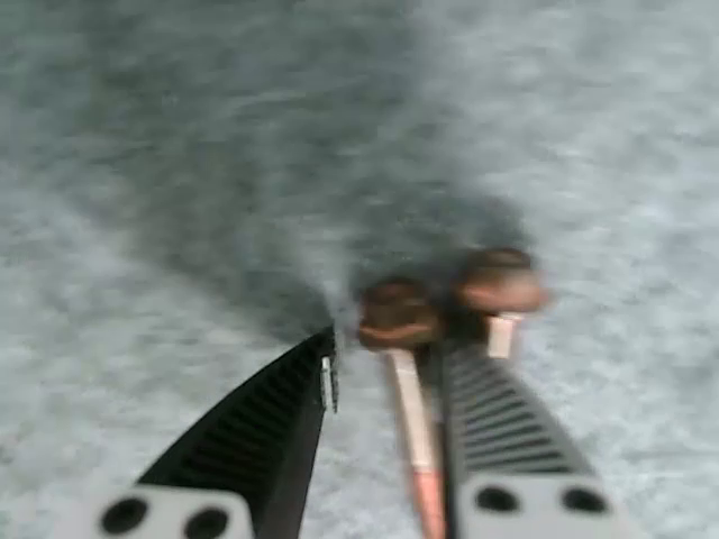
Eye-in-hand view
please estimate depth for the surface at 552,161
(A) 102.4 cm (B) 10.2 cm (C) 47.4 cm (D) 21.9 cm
B
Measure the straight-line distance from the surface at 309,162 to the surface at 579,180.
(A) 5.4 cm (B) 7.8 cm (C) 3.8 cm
A
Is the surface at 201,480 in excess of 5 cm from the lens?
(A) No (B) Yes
B
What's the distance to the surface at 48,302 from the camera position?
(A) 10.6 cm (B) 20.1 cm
A
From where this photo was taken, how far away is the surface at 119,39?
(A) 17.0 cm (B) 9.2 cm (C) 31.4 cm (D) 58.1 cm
B
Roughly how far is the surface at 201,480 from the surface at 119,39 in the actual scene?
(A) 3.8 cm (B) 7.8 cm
B
